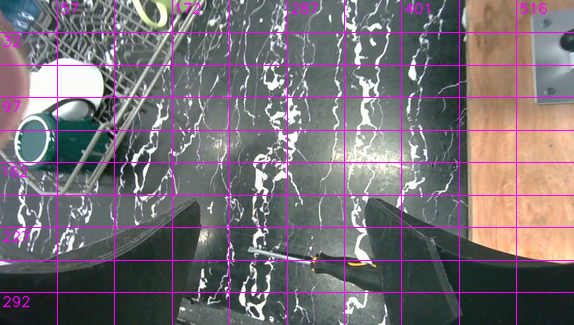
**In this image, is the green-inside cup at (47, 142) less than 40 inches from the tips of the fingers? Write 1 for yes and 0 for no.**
1

